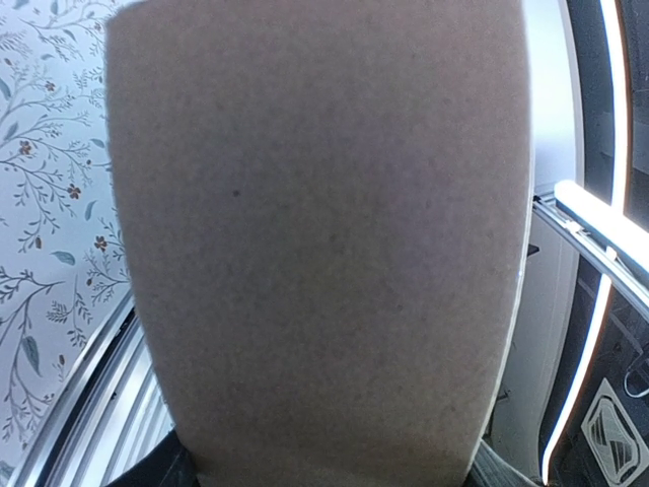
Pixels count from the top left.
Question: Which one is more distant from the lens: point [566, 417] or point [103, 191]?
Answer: point [566, 417]

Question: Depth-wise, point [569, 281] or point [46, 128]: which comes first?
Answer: point [46, 128]

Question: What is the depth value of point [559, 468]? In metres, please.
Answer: 2.699 meters

